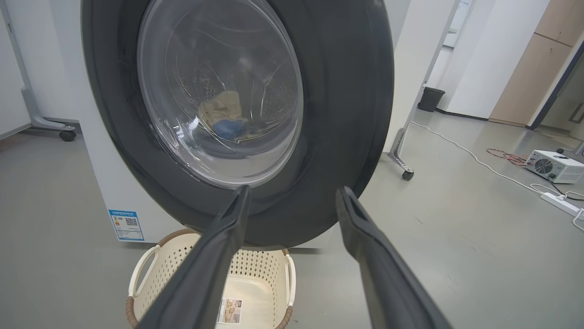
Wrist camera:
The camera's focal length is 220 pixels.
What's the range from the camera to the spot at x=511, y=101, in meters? 3.289
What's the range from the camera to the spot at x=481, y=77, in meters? 3.127
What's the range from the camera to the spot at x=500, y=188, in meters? 1.326
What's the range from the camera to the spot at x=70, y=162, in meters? 0.866
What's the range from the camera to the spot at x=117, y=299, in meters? 0.477
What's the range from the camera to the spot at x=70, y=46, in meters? 0.342
